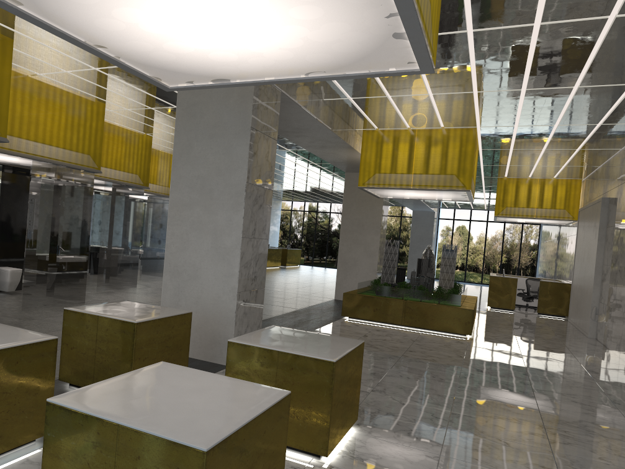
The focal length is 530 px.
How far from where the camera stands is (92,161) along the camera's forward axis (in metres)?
14.2

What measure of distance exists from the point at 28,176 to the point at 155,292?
6.10 m

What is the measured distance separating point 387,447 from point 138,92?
10505 mm

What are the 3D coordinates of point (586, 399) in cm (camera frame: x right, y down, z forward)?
(473, 294, 1083)

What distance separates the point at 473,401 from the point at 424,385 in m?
0.89

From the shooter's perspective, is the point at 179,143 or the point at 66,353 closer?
the point at 66,353

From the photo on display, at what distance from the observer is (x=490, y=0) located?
8.09m

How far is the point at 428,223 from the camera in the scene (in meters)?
44.4

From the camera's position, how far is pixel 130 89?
13.0m

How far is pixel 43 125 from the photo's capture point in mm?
12305

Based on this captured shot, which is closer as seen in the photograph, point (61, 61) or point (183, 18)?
point (183, 18)

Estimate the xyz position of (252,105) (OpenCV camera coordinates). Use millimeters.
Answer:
(-1072, -2328, 9602)

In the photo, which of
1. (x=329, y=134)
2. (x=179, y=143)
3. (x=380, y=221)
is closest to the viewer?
(x=179, y=143)

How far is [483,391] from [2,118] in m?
10.3

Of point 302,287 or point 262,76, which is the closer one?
point 262,76

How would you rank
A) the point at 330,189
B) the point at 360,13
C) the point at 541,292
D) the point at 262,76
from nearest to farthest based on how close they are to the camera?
the point at 360,13, the point at 262,76, the point at 541,292, the point at 330,189

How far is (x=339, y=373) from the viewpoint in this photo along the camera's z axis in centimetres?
610

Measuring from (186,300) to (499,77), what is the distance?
7.54m

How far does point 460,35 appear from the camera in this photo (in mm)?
9388

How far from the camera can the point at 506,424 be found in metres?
8.49

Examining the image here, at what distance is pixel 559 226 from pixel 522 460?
28232 millimetres

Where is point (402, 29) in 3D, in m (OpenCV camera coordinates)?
(0.69, -1.62, 4.52)

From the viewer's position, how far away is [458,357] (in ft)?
43.7
